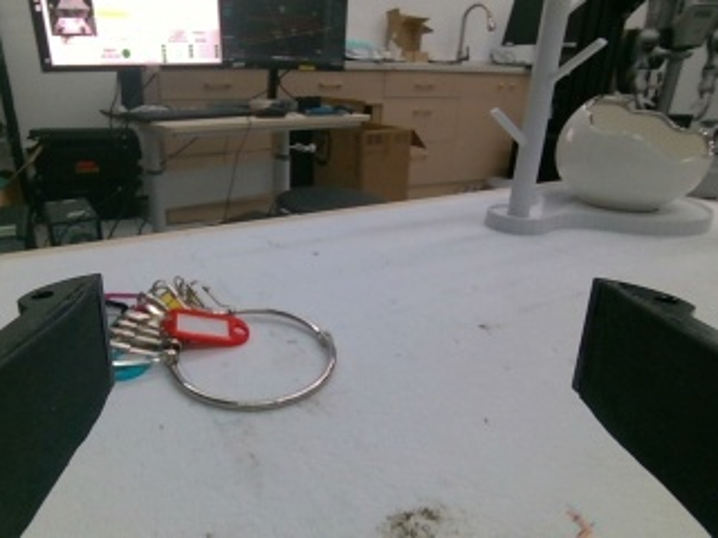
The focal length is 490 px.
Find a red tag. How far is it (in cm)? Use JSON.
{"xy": [194, 326], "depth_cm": 26.1}
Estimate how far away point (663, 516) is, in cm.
16.4
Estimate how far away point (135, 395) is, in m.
0.222
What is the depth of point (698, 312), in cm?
31.0
